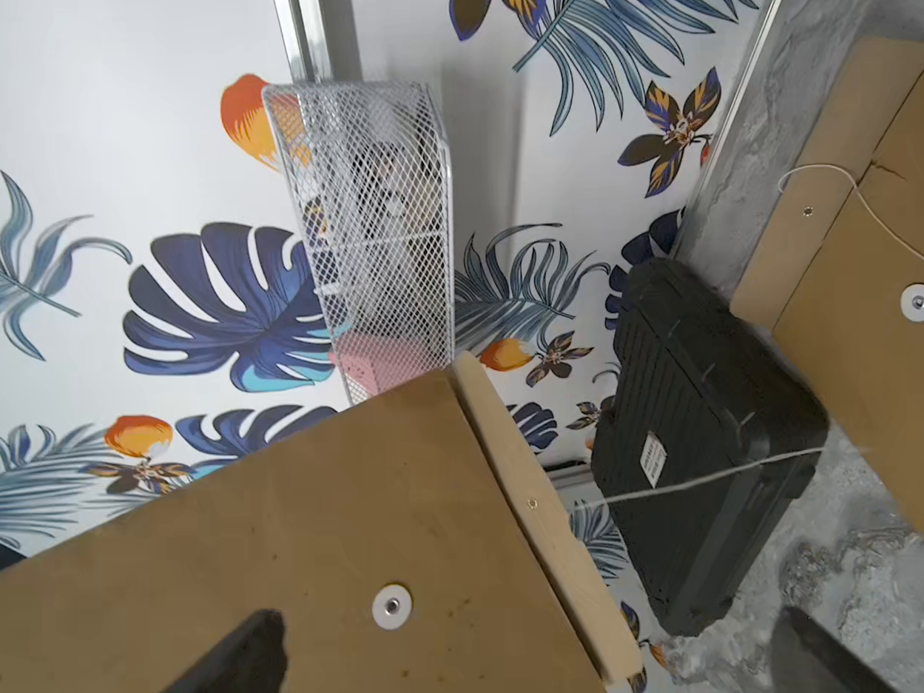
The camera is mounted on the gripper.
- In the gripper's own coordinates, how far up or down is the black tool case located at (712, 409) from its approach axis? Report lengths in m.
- Down: 0.164 meters
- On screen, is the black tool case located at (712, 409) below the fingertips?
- No
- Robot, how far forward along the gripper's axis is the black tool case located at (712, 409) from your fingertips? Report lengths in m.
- 0.336 meters
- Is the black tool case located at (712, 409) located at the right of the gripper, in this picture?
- Yes
